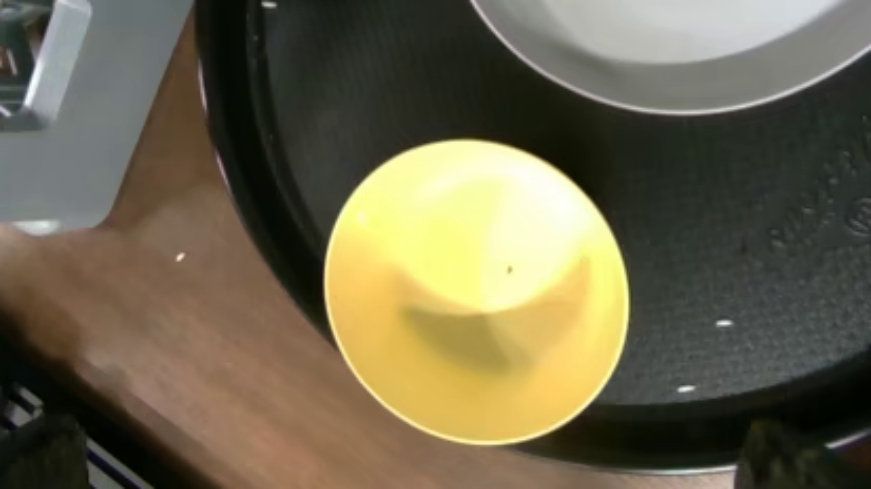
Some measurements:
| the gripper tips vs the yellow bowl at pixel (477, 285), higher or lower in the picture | lower |
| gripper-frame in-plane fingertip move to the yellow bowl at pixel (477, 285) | right by 3.0 cm; down by 9.1 cm |
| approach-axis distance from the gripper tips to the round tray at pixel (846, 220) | 16.3 cm |
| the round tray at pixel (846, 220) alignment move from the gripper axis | right by 16.7 cm; down by 4.4 cm |
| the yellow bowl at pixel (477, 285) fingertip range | 21.6 cm |
